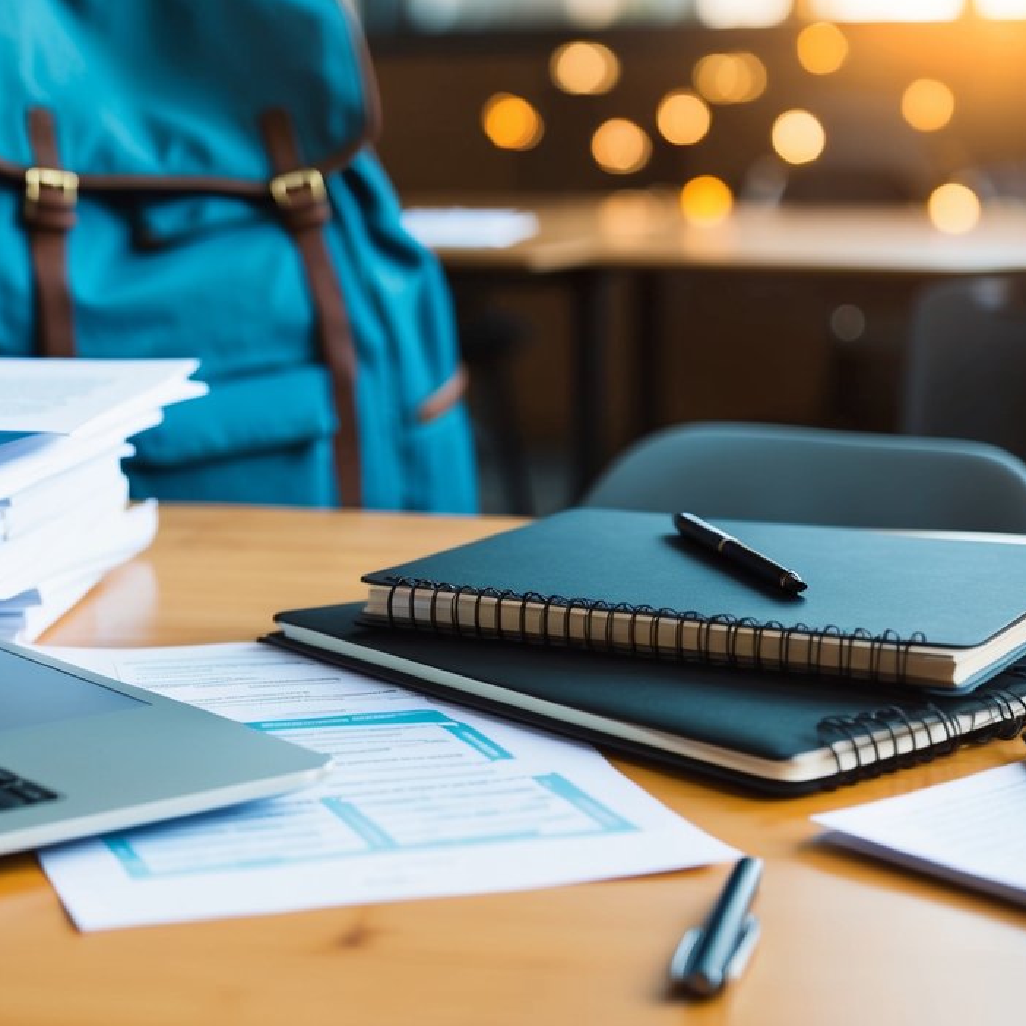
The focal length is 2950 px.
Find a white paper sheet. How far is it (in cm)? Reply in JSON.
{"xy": [367, 808], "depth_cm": 90.5}
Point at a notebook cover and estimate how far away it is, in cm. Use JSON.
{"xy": [680, 690], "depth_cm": 96.0}
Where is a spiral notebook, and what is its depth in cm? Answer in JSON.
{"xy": [750, 705], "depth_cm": 94.3}
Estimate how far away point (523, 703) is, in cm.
98.0
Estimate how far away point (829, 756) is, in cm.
91.0
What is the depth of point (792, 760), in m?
0.903
